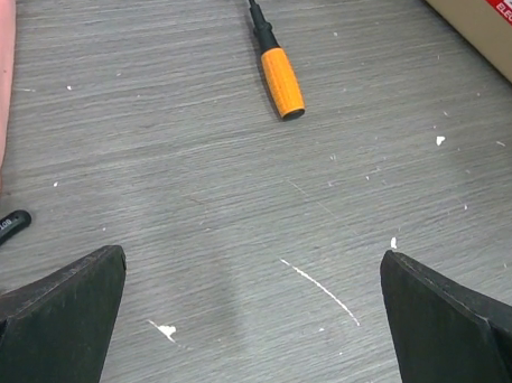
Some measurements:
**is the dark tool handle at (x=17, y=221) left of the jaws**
yes

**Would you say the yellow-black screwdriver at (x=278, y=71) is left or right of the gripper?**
right

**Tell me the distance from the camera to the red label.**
13.6 inches

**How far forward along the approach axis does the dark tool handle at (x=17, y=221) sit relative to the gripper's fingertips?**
3.5 inches

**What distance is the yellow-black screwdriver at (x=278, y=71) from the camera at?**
13.3 inches

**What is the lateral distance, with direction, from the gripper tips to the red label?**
right by 7.9 inches

